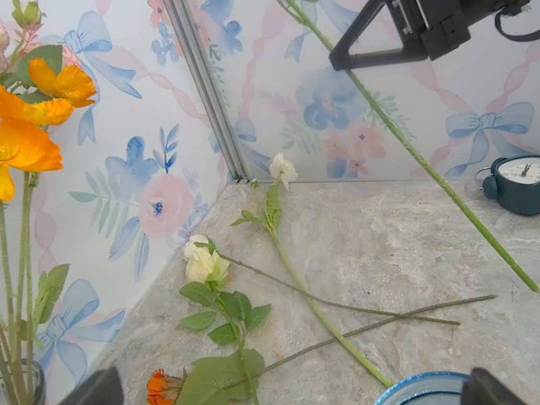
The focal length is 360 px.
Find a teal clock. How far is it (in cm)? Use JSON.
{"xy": [519, 181], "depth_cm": 54.8}
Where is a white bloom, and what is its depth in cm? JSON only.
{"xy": [282, 170], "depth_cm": 82.3}
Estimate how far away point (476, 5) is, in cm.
24.9
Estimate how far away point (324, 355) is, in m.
0.460
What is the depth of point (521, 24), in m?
0.554
